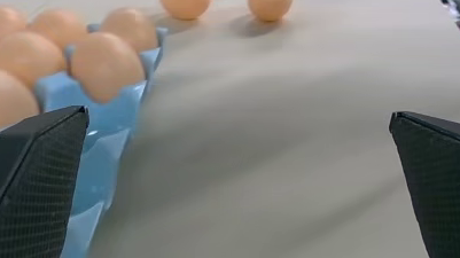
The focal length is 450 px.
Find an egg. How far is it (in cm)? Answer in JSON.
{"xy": [106, 64], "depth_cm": 25.3}
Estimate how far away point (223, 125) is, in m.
0.28
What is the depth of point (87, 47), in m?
0.26
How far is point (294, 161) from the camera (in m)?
0.25
